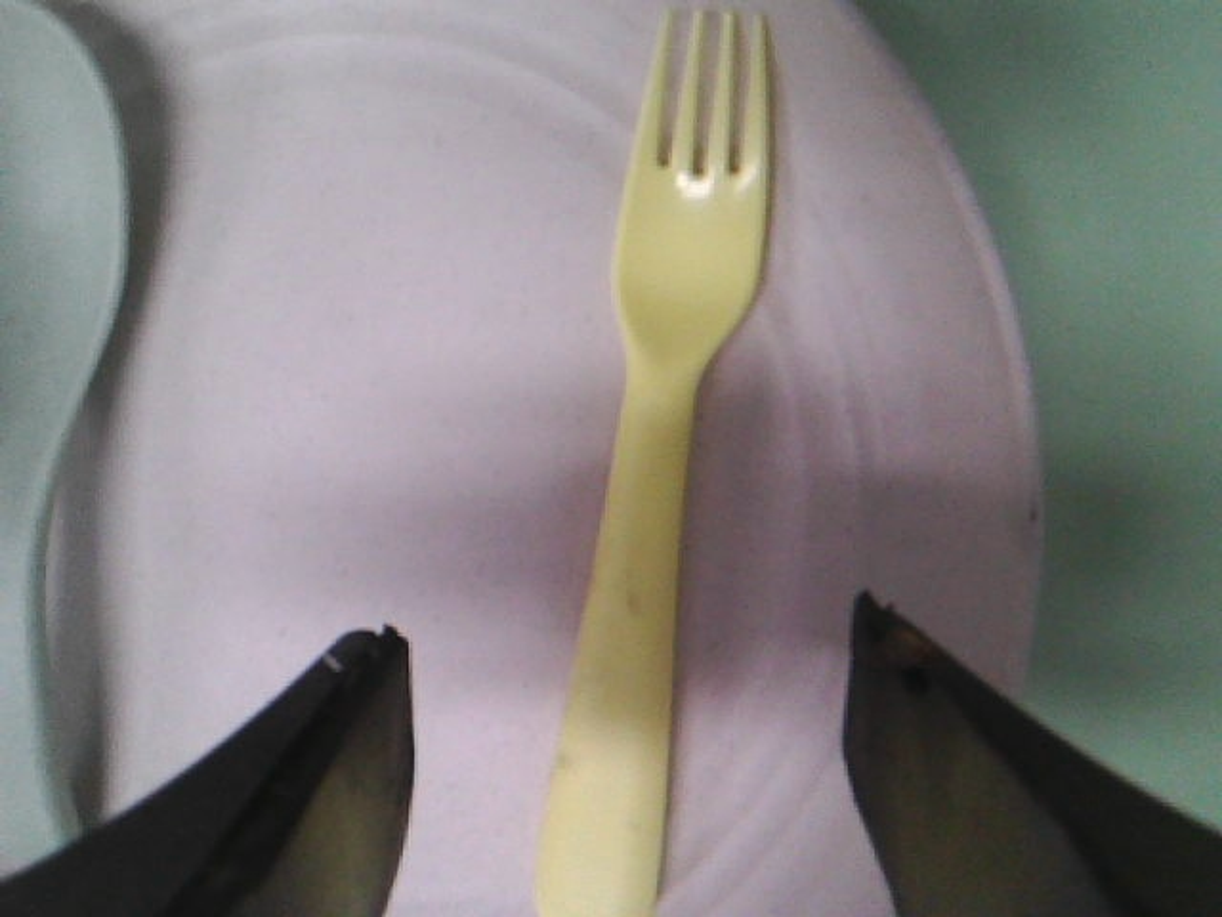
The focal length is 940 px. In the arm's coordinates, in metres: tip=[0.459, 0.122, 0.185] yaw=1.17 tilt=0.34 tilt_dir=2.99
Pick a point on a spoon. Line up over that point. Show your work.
Spoon: pixel (62, 151)
Spot straight below the gripper: (650, 610)
Gap right in the picture ~ -0.106 m
Gap up in the picture ~ 0.084 m
Picture right, in the arm's axes = (cos(yaw), sin(yaw)) = (cos(1.17), sin(1.17)) = (0.390, 0.921)
Picture up, in the arm's axes = (-sin(yaw), cos(yaw)) = (-0.921, 0.390)
Move = gap right * picture right + gap up * picture up = -0.106 * (0.390, 0.921) + 0.084 * (-0.921, 0.390) = (-0.119, -0.065) m
New position = tip + move = (0.459, 0.122) + (-0.119, -0.065) = (0.340, 0.057) m
Length of the move = sqrt((-0.119)**2 + (-0.065)**2) = 0.136 m
Already lined up (within 0.02 m)? 0.136 >= 0.02, so no
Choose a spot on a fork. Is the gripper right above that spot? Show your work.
Fork: pixel (694, 214)
Spot straight below the gripper: (650, 610)
Gap right in the picture ~ 0.009 m
Gap up in the picture ~ 0.069 m
Picture right, in the arm's axes = (cos(yaw), sin(yaw)) = (cos(1.17), sin(1.17)) = (0.390, 0.921)
Picture up, in the arm's axes = (-sin(yaw), cos(yaw)) = (-0.921, 0.390)
Move = gap right * picture right + gap up * picture up = 0.009 * (0.390, 0.921) + 0.069 * (-0.921, 0.390) = (-0.060, 0.035) m
New position = tip + move = (0.459, 0.122) + (-0.060, 0.035) = (0.399, 0.157) m
Length of the move = sqrt((-0.060)**2 + 0.035**2) = 0.069 m
Lined up (within 0.02 m)? 0.069 >= 0.02, so no
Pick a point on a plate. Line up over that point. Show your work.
Plate: pixel (350, 428)
Spot straight below the gripper: (650, 610)
Gap right in the picture ~ -0.055 m
Gap up in the picture ~ 0.033 m
Picture right, in the arm's axes = (cos(yaw), sin(yaw)) = (cos(1.17), sin(1.17)) = (0.390, 0.921)
Picture up, in the arm's axes = (-sin(yaw), cos(yaw)) = (-0.921, 0.390)
Move = gap right * picture right + gap up * picture up = -0.055 * (0.390, 0.921) + 0.033 * (-0.921, 0.390) = (-0.052, -0.038) m
New position = tip + move = (0.459, 0.122) + (-0.052, -0.038) = (0.407, 0.084) m
Length of the move = sqrt((-0.052)**2 + (-0.038)**2) = 0.064 m
Already lined up (within 0.02 m)? 0.064 >= 0.02, so no
